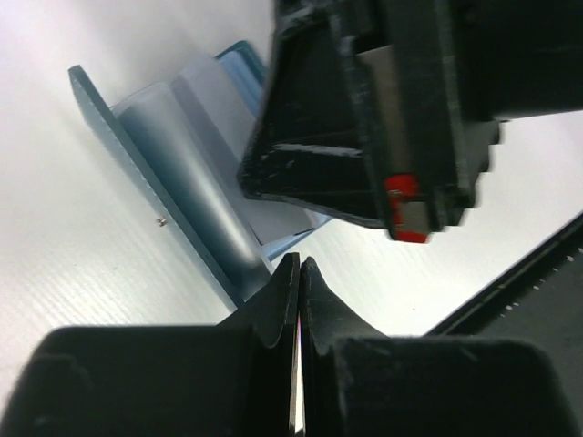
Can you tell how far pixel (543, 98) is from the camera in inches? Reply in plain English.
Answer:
Pixel (543, 98) lies at roughly 2.8 inches from the camera.
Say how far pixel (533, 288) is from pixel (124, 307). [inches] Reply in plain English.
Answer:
Pixel (124, 307) lies at a distance from pixel (533, 288) of about 10.0 inches.
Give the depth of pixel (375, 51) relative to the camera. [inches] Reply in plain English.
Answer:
Relative to the camera, pixel (375, 51) sits at a depth of 2.9 inches.
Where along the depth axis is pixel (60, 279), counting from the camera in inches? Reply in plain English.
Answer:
The camera is separated from pixel (60, 279) by 7.0 inches.
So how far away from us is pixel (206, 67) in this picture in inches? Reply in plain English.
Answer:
Pixel (206, 67) sits 6.3 inches from the camera.
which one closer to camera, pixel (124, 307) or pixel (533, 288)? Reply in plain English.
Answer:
Looking at pixel (124, 307) and pixel (533, 288), the camera sits closer to pixel (124, 307).
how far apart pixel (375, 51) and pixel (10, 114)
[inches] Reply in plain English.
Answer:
From pixel (375, 51) to pixel (10, 114) it is 7.0 inches.
